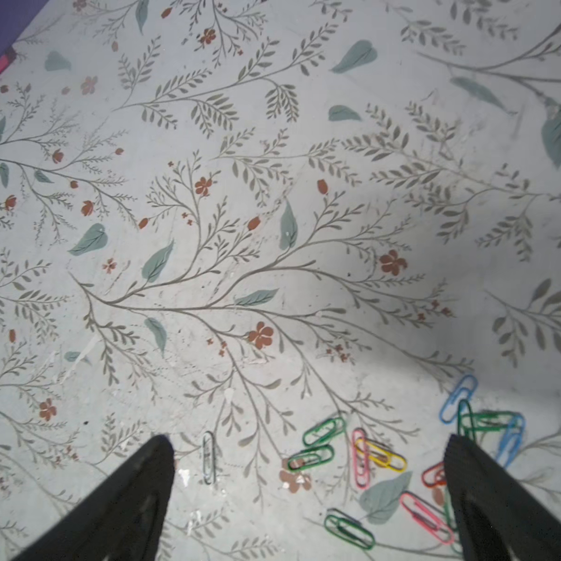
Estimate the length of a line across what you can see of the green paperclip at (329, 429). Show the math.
True size: about 2.7 cm
Edges: (303, 444), (344, 421)
Apparent size = sqrt((344 - 303)^2 + (444 - 421)^2) = 47 px
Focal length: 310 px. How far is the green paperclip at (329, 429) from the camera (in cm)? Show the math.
Distance from the camera = focal length * true size / apparent size = 310 * 2.7 / 47 = 17.8 cm
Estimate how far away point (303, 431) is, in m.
0.18
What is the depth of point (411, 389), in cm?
17.3
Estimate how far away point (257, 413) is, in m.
0.19
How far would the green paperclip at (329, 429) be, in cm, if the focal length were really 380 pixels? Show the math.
Distance from the camera = focal length * true size / apparent size = 380 * 2.7 / 47 = 21.8 cm
